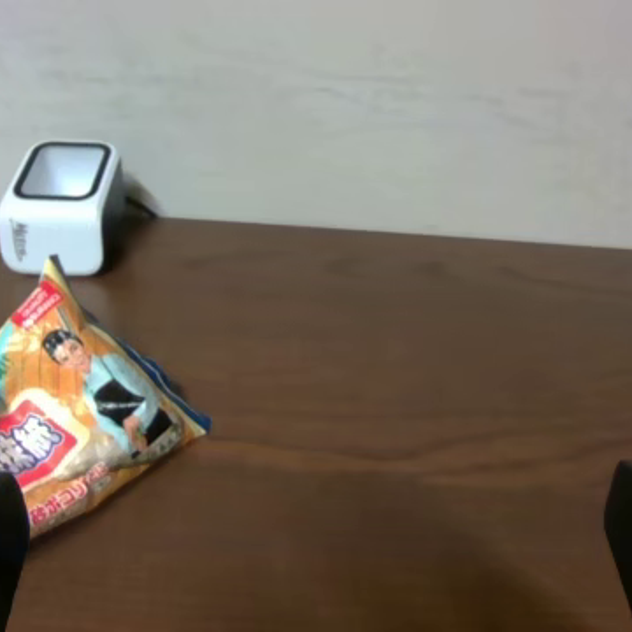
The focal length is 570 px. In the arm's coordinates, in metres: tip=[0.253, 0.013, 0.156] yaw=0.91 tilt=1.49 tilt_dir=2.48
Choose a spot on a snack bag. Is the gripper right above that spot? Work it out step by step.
Snack bag: pixel (62, 413)
Spot straight below the gripper: below the image
Error right in the image ≈ -0.118 m
Error up in the image ≈ 0.154 m
Image right, in the arm's axes = (cos(yaw), sin(yaw)) = (cos(0.91), sin(0.91)) = (0.614, 0.790)
Image up, in the arm's axes = (-sin(yaw), cos(yaw)) = (-0.790, 0.614)
Move = error right · image right + error up · image up = -0.118 · (0.614, 0.790) + 0.154 · (-0.790, 0.614) = (-0.194, 0.001) m
Target = tip + move = (0.253, 0.013) + (-0.194, 0.001) = (0.059, 0.014) m
Length of the move = √((-0.194)² + 0.001²) = 0.194 m
Lined up (within 0.02 m)? 0.194 ≥ 0.02, so no
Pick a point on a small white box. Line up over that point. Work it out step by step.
Small white box: pixel (58, 213)
Spot straight below the gripper: below the image
Error right in the image ≈ -0.203 m
Error up in the image ≈ 0.377 m
Image right, in the arm's axes = (cos(yaw), sin(yaw)) = (cos(0.91), sin(0.91)) = (0.614, 0.790)
Image up, in the arm's axes = (-sin(yaw), cos(yaw)) = (-0.790, 0.614)
Move = error right · image right + error up · image up = -0.203 · (0.614, 0.790) + 0.377 · (-0.790, 0.614) = (-0.422, 0.071) m
Target = tip + move = (0.253, 0.013) + (-0.422, 0.071) = (-0.169, 0.084) m
Length of the move = √((-0.422)² + 0.071²) = 0.428 m
Lined up before the move (within 0.02 m)? 0.428 ≥ 0.02, so no
